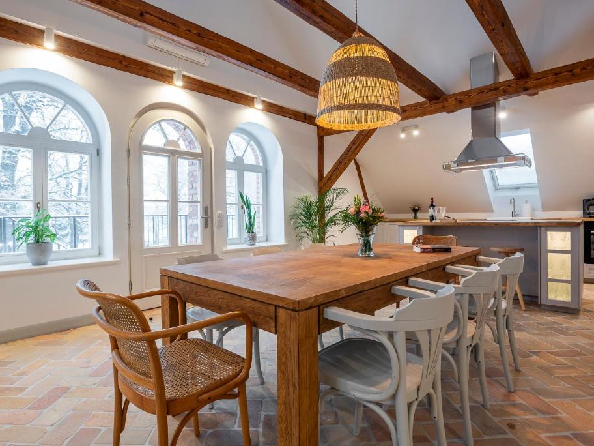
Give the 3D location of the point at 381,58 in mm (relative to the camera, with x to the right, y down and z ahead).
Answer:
(521, -1022, 2114)

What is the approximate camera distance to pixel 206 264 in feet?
6.62

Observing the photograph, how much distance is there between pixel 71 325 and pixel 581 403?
3920 millimetres

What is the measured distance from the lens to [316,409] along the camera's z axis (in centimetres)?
122

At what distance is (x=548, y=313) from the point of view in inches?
145

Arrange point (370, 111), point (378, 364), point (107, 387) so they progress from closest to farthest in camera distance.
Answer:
point (378, 364)
point (107, 387)
point (370, 111)

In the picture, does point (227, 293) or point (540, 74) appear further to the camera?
point (540, 74)

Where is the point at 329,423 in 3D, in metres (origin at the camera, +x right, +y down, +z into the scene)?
(0.16, 1.03, 1.74)

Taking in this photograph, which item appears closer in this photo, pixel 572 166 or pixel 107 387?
pixel 107 387

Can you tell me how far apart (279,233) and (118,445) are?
4.17m

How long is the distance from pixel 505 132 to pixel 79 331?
625cm

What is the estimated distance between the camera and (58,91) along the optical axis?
331cm

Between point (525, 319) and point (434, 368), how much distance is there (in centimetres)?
282

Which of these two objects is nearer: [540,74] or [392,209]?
[540,74]

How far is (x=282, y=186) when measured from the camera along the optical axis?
535 centimetres

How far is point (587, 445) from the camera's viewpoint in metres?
1.59

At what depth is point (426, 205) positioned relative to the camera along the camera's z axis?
712 cm

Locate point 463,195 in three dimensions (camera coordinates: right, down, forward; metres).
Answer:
(3.16, -0.53, 6.53)

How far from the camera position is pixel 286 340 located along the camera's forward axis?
3.91 feet

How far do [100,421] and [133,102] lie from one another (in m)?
3.06

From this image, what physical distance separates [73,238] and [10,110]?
132 cm

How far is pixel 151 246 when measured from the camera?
3.81 m

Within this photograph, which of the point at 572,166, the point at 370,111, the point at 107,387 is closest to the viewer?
the point at 107,387
